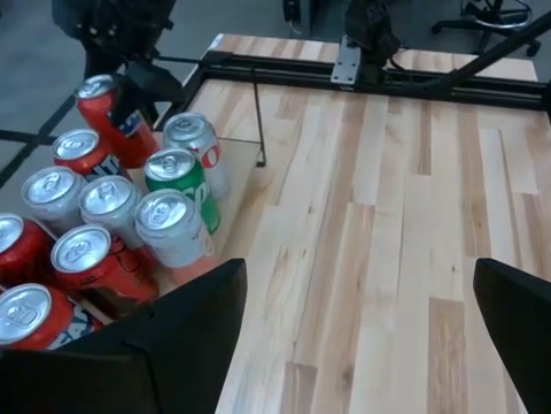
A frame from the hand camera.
fingertips—the green can at [175, 171] distance?
a) 0.074 m b) 0.363 m c) 0.125 m d) 0.213 m
b

How far is the silver can at [52, 188] in front of your fingers, counting only the gripper's forward direction?
a) 0.136 m b) 0.290 m
b

So is the silver can at [52, 188] left of the fingers, or right of them?
a) left b) right
a

